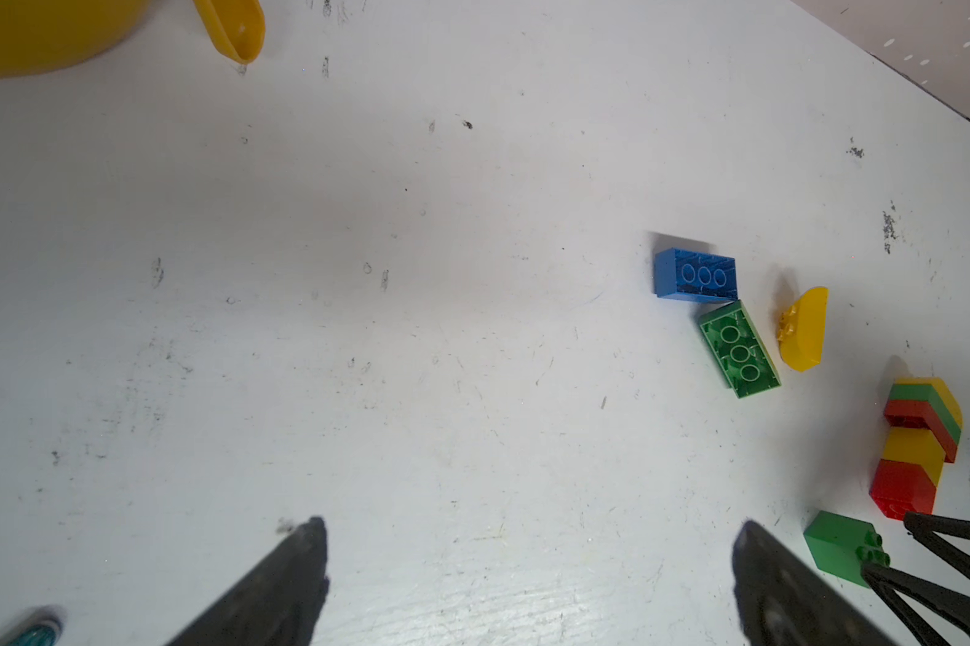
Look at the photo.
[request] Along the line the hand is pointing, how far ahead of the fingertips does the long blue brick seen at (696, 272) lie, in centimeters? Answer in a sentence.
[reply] The approach depth from the fingertips to the long blue brick seen at (696, 272) is about 22.0 cm.
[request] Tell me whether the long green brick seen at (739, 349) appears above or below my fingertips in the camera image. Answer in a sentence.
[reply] In the camera image, the long green brick seen at (739, 349) is above the fingertips.
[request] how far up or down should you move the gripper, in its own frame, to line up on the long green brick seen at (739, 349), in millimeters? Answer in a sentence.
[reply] The up/down move of the end effector in its own frame that lines it up with the long green brick seen at (739, 349) is 82 mm down.
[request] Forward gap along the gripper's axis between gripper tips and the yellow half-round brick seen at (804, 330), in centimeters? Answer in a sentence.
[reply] To be level with the yellow half-round brick seen at (804, 330), the gripper must still advance 23.2 cm.
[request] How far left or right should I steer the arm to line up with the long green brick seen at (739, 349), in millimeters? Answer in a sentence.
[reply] The off-center distance of the long green brick seen at (739, 349) from the gripper centerline is 163 mm to the right.
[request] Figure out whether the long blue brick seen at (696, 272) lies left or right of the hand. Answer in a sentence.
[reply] The long blue brick seen at (696, 272) is positioned to the gripper's right.
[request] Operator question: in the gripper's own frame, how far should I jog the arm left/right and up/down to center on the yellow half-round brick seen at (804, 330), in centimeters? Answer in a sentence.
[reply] To line the gripper up with the yellow half-round brick seen at (804, 330) in its own frame, it should move 22.7 cm to the right and 8.1 cm down.
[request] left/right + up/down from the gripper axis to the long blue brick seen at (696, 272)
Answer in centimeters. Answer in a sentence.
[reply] The sideways and vertical offset from the gripper's axis to the long blue brick seen at (696, 272) is 12.5 cm to the right and 2.8 cm down.
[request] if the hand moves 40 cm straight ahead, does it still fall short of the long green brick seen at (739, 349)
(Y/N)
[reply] N
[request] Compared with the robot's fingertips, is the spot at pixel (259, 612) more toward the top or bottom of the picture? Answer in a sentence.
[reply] The spot at pixel (259, 612) is closer to the bottom edge than the robot's fingertips.
